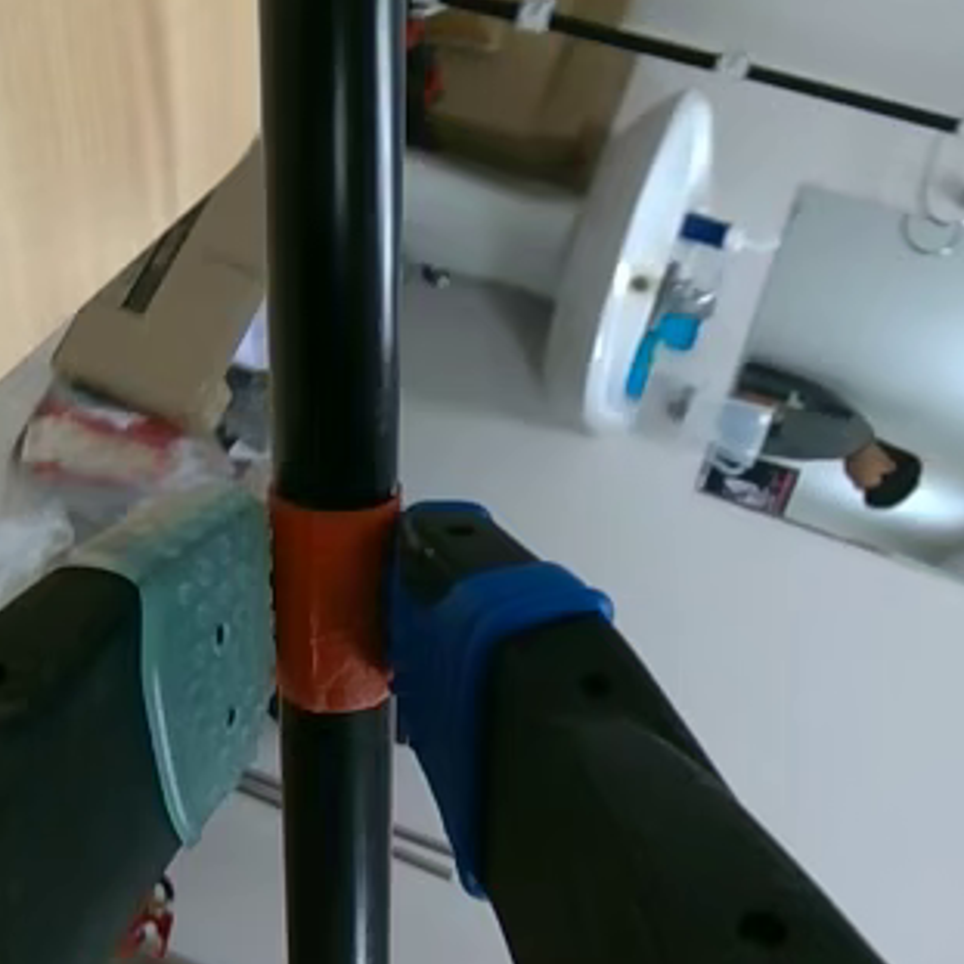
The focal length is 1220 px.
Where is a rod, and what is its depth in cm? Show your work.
Pixel: (336, 234)
Opposite edges: (274, 505), (398, 505)
Apparent size = 398 - 274 = 124 px
True size ~ 1.2 cm
Distance = focal length * true size / apparent size = 1220 * 1.2 / 124 = 11.8 cm
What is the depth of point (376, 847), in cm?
13.5
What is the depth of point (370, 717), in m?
0.127
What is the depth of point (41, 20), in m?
0.306
